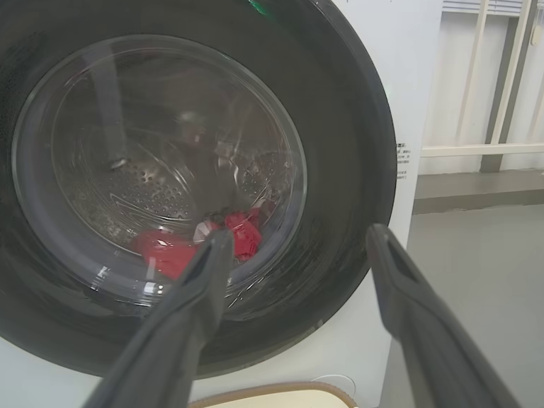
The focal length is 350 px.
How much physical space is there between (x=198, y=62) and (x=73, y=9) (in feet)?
0.39

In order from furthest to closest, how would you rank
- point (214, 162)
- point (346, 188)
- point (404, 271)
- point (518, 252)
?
point (518, 252)
point (214, 162)
point (346, 188)
point (404, 271)

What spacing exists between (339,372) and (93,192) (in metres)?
0.46

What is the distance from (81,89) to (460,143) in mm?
1572

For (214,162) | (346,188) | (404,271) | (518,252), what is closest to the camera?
(404,271)

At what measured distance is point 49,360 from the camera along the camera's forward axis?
0.42 metres

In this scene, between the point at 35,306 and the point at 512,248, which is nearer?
the point at 35,306

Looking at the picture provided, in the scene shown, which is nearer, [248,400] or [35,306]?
[35,306]

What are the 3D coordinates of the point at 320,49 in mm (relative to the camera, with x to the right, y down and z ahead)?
(46, -144, 320)

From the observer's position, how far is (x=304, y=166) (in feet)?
1.32

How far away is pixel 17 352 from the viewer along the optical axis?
1.456 feet

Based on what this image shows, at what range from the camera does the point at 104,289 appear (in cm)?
44.0

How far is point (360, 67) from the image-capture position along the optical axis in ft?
1.05

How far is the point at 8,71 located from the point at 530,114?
6.622ft

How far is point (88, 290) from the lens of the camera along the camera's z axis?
1.391 ft

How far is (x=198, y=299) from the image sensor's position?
8.2 centimetres

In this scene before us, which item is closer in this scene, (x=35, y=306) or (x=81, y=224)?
(x=35, y=306)

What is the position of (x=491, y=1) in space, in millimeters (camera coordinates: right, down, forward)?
(905, -839, 1329)

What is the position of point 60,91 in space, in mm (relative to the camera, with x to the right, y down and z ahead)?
(-213, -114, 363)

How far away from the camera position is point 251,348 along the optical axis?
17.40 inches

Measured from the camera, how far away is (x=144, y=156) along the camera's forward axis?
0.46m

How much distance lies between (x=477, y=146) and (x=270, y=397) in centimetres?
149.4

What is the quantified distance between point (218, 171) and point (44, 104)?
204 millimetres
